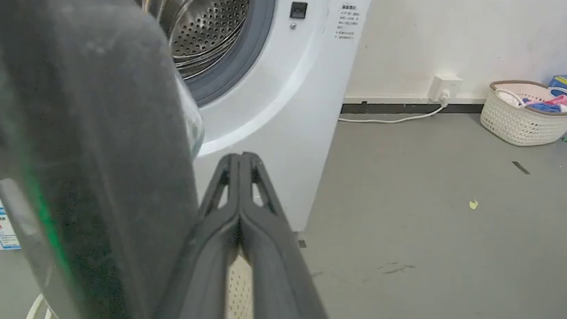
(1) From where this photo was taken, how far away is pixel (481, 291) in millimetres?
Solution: 739 mm.
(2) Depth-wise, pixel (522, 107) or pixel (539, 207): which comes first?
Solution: Pixel (539, 207).
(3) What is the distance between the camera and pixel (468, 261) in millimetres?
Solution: 799 mm.
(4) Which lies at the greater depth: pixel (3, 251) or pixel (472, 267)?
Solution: Pixel (472, 267).
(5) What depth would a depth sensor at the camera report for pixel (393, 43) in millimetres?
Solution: 1132 mm.
